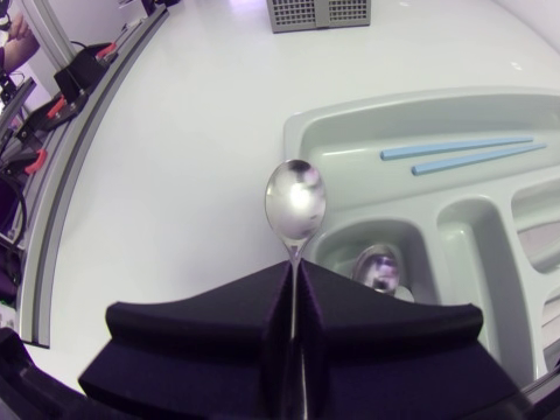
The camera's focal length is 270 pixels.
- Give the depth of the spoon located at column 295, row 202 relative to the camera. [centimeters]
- 11.3 centimeters.
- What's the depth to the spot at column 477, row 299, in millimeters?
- 120 millimeters or so.
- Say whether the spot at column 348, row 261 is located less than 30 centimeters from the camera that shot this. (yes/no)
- yes
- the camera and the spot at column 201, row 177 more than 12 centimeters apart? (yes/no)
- yes
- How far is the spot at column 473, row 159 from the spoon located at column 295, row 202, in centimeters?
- Estimated: 16.7 centimeters.
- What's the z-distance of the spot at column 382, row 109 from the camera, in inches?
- Somewhere near 6.5 inches.
